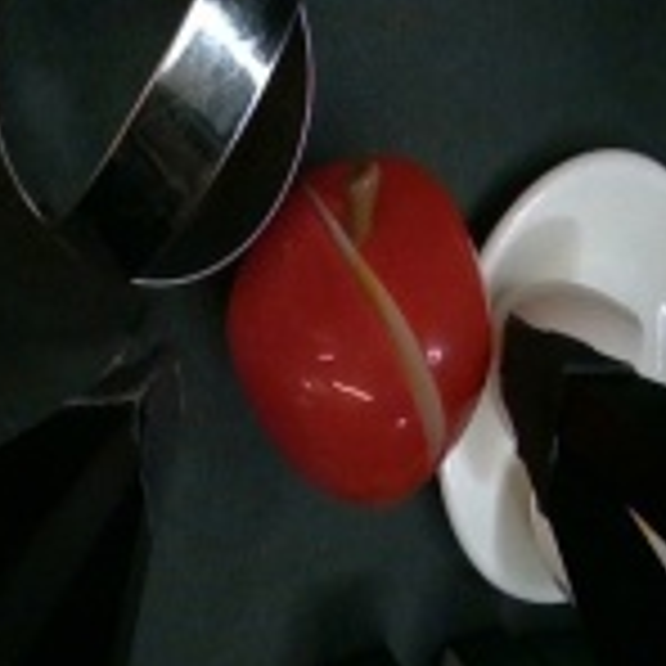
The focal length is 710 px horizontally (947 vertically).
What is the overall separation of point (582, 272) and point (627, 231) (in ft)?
0.055

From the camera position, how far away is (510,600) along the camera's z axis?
0.216 m

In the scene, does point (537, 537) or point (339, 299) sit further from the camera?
point (537, 537)

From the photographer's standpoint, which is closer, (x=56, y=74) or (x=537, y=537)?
(x=56, y=74)

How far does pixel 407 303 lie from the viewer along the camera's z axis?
12.9cm

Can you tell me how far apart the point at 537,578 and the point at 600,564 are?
9.5cm

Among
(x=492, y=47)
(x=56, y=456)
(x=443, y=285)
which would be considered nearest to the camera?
(x=56, y=456)

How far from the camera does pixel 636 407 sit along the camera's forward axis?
10.5cm

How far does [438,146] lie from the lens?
181mm

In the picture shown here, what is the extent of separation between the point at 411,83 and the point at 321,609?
0.106m

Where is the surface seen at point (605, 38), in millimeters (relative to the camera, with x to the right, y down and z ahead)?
(76, -62, 197)

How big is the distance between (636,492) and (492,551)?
0.102m

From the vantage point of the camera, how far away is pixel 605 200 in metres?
0.196

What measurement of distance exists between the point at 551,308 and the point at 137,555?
10.7 centimetres

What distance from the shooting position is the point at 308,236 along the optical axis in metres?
0.131

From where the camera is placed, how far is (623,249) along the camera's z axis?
0.668 ft

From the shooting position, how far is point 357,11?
0.167 m

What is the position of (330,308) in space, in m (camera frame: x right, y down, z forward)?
(0.000, -0.003, 0.128)

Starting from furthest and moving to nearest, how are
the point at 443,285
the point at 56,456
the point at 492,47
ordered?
the point at 492,47
the point at 443,285
the point at 56,456

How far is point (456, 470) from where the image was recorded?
0.191 meters

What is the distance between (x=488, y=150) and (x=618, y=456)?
9.5 cm

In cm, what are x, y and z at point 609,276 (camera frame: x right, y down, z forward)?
(7.9, -1.2, 20.5)

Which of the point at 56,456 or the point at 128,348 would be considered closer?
the point at 56,456
